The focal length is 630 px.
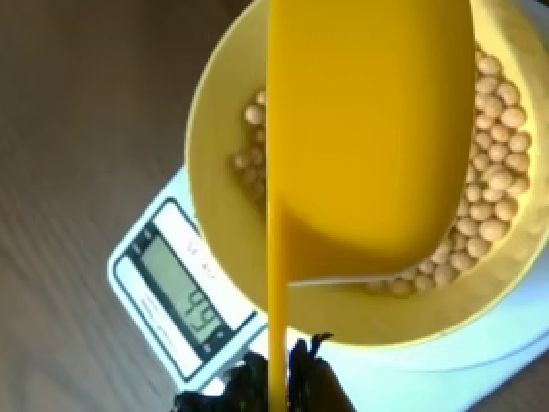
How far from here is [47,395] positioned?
0.346 metres

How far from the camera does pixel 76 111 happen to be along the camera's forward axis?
34.1cm

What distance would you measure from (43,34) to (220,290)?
0.188 meters

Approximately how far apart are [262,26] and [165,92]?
118 mm

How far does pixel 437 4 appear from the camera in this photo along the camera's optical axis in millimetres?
90

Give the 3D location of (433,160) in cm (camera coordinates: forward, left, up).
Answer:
(8.9, -2.2, 0.6)

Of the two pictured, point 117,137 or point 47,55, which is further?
point 47,55

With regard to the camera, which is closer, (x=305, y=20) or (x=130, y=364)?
(x=305, y=20)

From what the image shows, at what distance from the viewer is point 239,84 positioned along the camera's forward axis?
22.0cm

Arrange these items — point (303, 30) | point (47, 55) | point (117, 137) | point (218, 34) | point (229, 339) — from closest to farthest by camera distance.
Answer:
point (303, 30) → point (229, 339) → point (218, 34) → point (117, 137) → point (47, 55)

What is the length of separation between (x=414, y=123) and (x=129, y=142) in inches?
10.11

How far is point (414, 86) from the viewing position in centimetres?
8.7

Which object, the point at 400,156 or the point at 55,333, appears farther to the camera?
the point at 55,333

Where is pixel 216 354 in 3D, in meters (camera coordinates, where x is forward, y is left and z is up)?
(0.281, 0.026, -0.066)

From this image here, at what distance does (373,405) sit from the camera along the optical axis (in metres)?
0.245

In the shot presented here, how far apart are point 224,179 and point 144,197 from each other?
0.361 ft

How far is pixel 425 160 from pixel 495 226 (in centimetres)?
12.8

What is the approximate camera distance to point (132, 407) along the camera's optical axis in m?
0.321

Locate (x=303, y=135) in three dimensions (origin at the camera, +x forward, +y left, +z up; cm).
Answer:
(8.6, -0.4, 1.0)

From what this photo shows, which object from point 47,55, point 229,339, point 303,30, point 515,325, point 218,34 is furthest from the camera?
point 47,55

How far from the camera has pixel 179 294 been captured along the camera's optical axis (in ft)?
0.959

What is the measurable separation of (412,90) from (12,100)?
1.074ft

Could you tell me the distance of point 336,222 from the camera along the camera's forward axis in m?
0.088
